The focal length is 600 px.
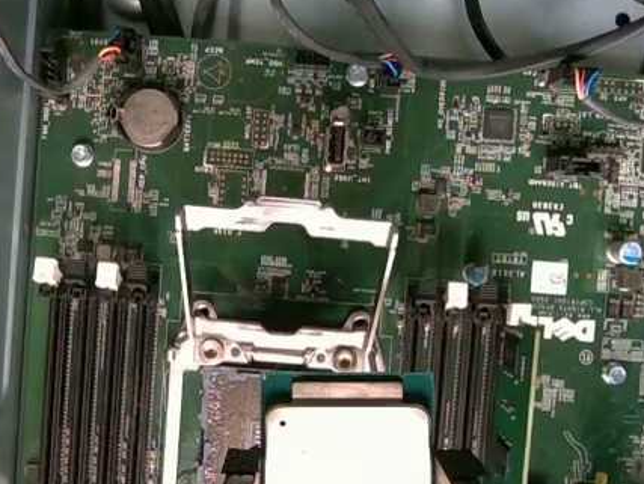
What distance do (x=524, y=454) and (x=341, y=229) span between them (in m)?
0.092

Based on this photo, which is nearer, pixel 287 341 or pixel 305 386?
pixel 305 386

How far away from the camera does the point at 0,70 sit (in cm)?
18.4

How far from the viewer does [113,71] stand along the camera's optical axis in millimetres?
209

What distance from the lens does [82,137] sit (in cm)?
20.9

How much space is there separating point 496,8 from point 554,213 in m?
0.082

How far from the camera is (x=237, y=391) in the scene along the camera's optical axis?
0.208 metres

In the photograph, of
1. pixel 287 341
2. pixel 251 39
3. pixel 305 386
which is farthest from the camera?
pixel 251 39

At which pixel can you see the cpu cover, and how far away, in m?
[284, 220], 0.208 m

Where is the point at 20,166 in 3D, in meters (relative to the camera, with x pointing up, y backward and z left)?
(0.026, -0.202, 0.103)

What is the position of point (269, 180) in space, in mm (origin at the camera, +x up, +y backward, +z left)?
(22, -211, 19)

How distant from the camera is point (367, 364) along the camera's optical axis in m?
0.207

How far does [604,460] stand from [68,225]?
21.0cm

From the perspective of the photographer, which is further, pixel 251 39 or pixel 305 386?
pixel 251 39

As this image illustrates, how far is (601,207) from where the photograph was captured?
0.702ft

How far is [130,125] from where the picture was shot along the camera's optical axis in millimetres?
204

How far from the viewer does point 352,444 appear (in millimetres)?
150

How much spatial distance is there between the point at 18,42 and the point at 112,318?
9.7 cm
